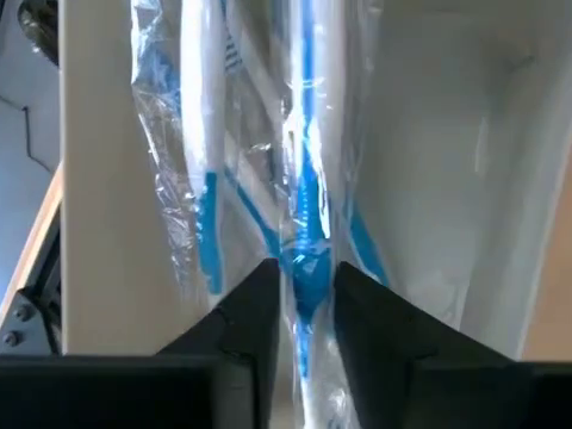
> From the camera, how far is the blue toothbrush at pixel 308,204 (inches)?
3.5 inches, roughly.
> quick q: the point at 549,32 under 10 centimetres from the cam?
no
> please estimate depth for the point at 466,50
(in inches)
5.6 inches.
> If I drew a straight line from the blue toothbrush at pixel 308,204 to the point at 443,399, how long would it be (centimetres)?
~5.0 centimetres
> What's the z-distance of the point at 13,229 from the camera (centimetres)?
Approximately 137.6 centimetres.
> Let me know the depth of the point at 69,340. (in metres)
Its depth is about 0.125 metres.
